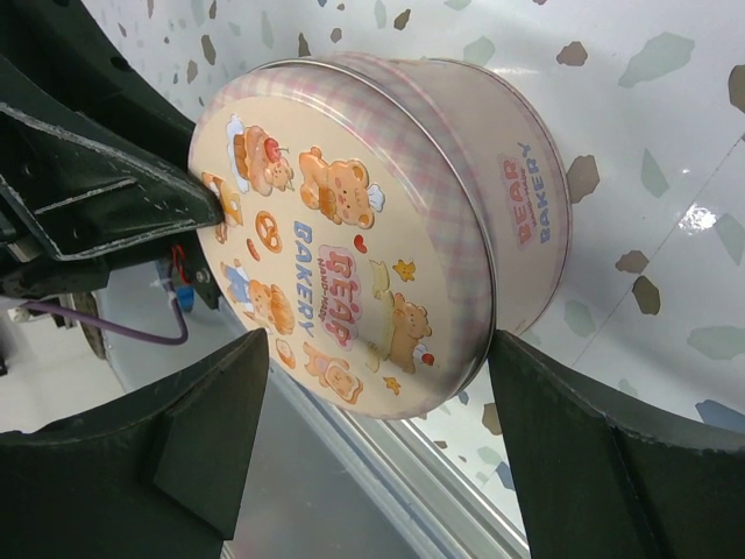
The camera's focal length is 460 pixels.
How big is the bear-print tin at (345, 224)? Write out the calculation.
Real span ≈ 14.1 cm
Opposite edges: (196, 175), (550, 293)
Span in the image = √((550 − 196)² + (293 − 175)²) = 373 px
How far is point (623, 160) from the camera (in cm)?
15.0
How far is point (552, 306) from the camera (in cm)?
18.4
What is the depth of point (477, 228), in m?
0.12
